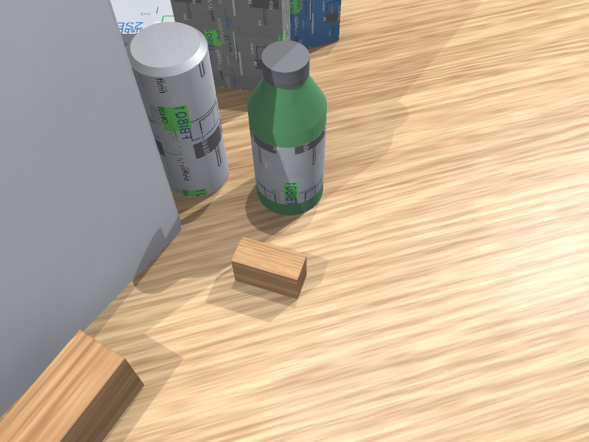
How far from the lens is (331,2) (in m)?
0.53

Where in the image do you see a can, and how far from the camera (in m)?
(181, 105), 0.378 m

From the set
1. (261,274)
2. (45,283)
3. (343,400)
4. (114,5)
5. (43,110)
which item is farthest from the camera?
(114,5)

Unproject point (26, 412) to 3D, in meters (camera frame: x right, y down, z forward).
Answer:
(-0.150, 0.108, 0.320)

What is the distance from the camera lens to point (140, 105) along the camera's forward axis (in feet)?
1.10

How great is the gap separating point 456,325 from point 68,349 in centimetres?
25.5

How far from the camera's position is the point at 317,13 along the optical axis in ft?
1.75

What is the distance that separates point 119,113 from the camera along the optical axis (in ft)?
1.06

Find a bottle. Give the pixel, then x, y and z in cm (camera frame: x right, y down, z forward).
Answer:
[288, 130], at (-0.4, -5.9, 37.4)

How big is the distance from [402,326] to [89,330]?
0.22 meters

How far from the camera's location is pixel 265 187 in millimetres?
434

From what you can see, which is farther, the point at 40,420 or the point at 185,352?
the point at 185,352

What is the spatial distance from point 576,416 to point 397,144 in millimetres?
248

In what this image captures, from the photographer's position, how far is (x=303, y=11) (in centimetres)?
52.6

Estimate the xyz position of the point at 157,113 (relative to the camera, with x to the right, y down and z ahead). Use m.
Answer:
(-0.093, -0.072, 0.385)

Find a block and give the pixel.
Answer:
[269,267]

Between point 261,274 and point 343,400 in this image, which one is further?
point 261,274

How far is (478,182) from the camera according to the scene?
0.47 metres

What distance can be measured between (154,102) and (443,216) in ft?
0.77

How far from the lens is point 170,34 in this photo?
1.222 feet
